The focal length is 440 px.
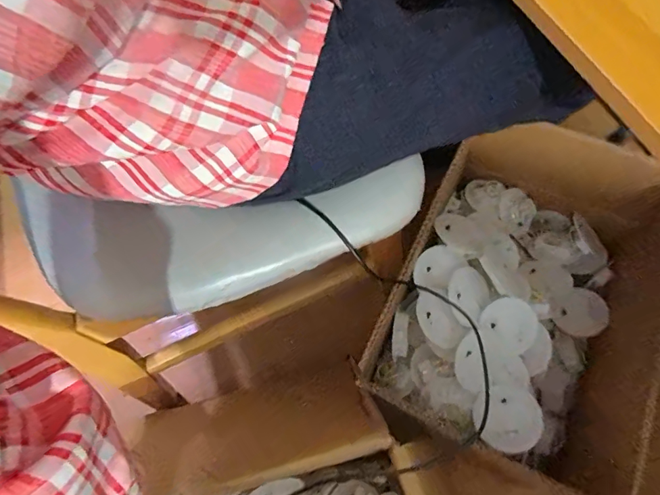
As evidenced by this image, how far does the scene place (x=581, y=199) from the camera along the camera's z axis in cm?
59.3

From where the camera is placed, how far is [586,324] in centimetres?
53.7

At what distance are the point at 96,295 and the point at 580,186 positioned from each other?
58.4 cm

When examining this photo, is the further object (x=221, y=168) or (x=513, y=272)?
(x=513, y=272)

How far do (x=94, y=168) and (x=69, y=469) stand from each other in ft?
0.685

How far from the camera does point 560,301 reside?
21.86 inches

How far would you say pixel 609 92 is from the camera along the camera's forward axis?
292 millimetres

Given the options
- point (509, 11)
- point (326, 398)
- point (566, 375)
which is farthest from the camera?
point (326, 398)

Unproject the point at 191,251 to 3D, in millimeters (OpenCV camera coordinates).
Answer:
(-124, 4, 407)

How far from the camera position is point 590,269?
1.885ft

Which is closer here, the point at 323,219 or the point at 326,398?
the point at 323,219

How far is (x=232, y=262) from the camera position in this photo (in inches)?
15.99

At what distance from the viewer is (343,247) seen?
0.399 meters

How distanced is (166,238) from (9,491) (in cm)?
24.5

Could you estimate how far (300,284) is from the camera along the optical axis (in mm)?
639

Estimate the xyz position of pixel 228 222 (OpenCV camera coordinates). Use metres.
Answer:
(-0.093, -0.022, 0.412)

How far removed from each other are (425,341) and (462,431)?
0.330ft

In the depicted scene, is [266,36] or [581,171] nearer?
[266,36]

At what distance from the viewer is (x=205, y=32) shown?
0.273 m

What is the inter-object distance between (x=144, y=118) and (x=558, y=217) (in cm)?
58.1

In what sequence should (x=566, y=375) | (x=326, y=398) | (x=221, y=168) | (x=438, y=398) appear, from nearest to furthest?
(x=221, y=168)
(x=438, y=398)
(x=566, y=375)
(x=326, y=398)

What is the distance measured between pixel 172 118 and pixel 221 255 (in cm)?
15.3

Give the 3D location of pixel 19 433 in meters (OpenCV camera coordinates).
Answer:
(-0.145, 0.087, 0.214)
